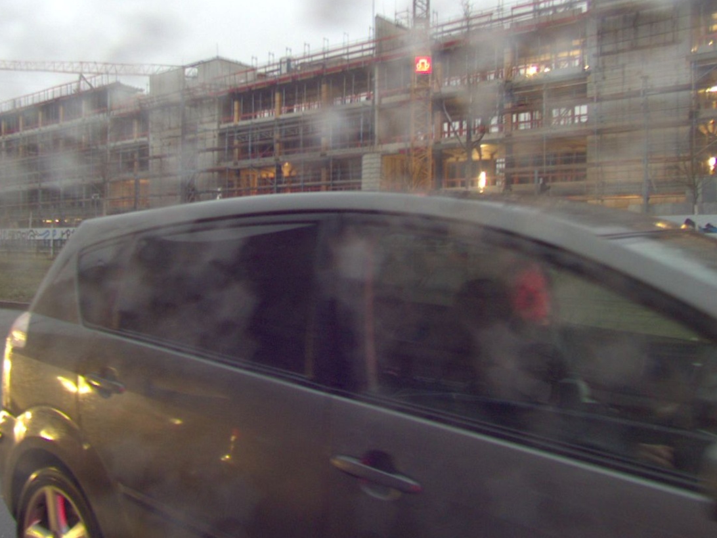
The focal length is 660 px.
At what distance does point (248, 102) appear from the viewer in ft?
212

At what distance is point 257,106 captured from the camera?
67.4 metres

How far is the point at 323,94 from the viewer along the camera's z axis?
185 ft

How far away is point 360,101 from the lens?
56991mm

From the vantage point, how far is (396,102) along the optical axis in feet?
171

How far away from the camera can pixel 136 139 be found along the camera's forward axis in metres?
71.3

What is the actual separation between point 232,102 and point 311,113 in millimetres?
11595

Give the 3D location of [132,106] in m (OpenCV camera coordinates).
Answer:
(-26.07, -18.18, 71.92)

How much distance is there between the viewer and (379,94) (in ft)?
175

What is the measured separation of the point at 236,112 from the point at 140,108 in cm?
1343

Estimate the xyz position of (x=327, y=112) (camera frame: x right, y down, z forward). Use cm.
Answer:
(-271, -1309, 5608)

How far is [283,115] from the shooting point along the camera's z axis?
194 feet

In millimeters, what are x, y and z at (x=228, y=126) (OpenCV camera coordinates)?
(-12753, -13636, 62824)

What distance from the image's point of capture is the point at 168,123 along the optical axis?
68.1 meters
